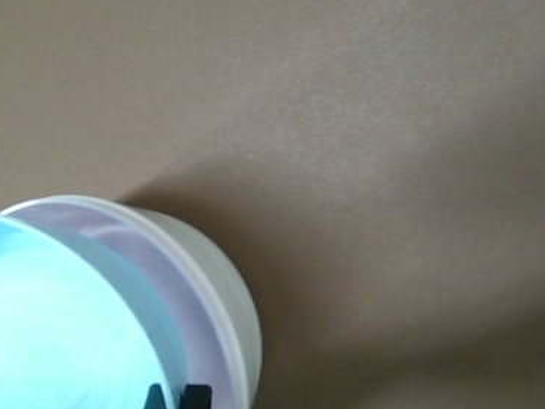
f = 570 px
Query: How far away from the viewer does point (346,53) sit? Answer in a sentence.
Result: Along the camera's viewing axis, point (346,53) is 19.4cm out.
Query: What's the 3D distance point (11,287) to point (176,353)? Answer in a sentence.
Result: As the crow flies, point (11,287) to point (176,353) is 6.5cm.
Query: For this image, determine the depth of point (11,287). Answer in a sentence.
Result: The camera's distance to point (11,287) comes out to 17.7cm.
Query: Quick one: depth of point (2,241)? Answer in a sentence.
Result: Point (2,241) is at a depth of 17.2cm.
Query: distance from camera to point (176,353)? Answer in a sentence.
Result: Point (176,353) appears at a camera distance of 15.1cm.
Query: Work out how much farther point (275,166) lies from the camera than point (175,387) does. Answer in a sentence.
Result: Depth-wise, point (275,166) exceeds point (175,387) by 6.6cm.
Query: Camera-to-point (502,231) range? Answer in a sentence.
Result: From the look of it, point (502,231) is 18.4cm from the camera.
